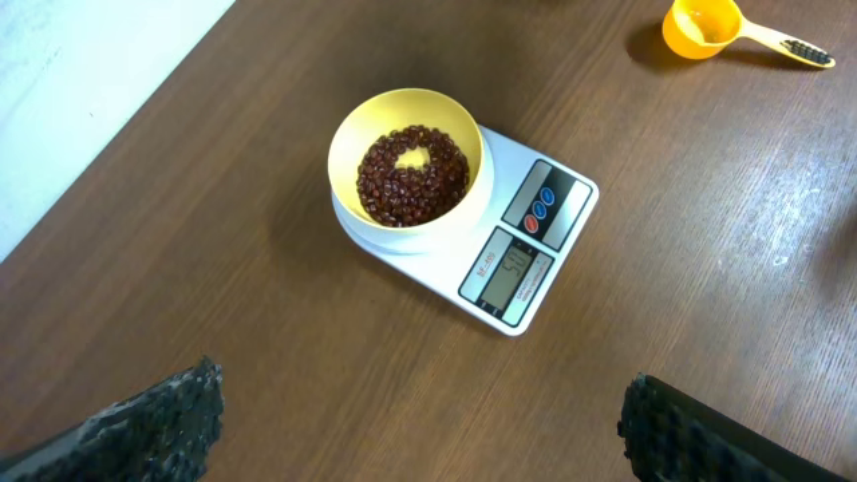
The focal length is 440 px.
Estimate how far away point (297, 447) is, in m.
0.35
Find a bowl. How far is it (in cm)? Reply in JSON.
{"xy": [403, 107], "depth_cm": 36.1}
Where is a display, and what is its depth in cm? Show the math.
Position in the image: (516, 261)
Endpoints: (491, 305), (522, 251)
Span in the image = √((522 − 491)² + (305 − 251)²) = 62 px
Real span ≈ 5.1 cm
Distance from the camera = focal length × real span ÷ span in the image = 440 × 5.1 ÷ 62 = 36.2 cm
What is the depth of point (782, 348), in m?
0.33
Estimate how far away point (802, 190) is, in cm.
37.0
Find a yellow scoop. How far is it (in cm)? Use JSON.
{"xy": [706, 24], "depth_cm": 42.0}
